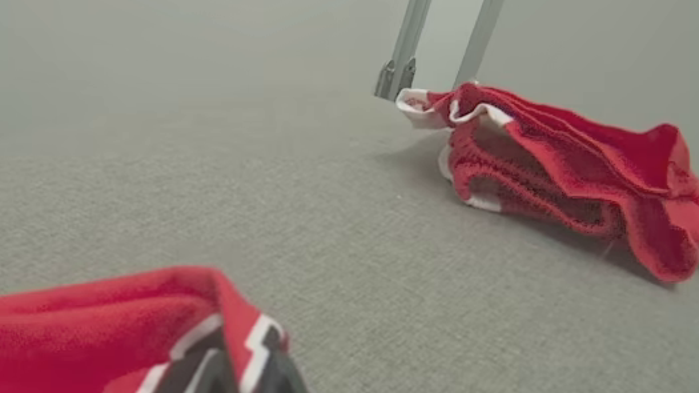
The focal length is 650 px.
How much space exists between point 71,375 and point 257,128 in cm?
31.3

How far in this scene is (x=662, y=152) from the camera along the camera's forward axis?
0.328 m

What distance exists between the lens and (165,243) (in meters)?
0.249

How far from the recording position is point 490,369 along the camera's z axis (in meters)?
0.230

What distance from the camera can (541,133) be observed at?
1.144 feet

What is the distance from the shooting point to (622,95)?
1.047 m

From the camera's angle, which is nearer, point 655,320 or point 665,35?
point 655,320

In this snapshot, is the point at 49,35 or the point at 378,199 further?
the point at 49,35

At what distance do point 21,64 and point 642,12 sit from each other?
82.2 cm

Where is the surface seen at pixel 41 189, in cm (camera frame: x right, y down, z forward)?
(-13.4, -0.4, 27.6)

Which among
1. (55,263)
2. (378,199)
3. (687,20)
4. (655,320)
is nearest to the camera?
(55,263)

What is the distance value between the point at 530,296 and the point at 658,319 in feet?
0.211

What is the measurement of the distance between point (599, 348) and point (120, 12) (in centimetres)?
61.2

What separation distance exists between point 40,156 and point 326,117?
7.90 inches

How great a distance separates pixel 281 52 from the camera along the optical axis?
0.969 m

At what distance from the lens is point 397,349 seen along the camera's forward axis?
0.735ft

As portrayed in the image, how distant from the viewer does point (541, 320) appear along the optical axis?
272 mm

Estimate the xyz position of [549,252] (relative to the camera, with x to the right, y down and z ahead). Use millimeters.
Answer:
(96, 28, 335)

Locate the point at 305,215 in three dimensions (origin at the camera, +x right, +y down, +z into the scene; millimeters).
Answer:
(-20, 9, 303)

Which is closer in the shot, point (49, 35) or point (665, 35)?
point (49, 35)

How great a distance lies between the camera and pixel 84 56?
2.260ft

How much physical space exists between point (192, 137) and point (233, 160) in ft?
0.122

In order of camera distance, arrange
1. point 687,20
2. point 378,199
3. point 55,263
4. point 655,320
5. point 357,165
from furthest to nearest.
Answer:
point 687,20, point 357,165, point 378,199, point 655,320, point 55,263
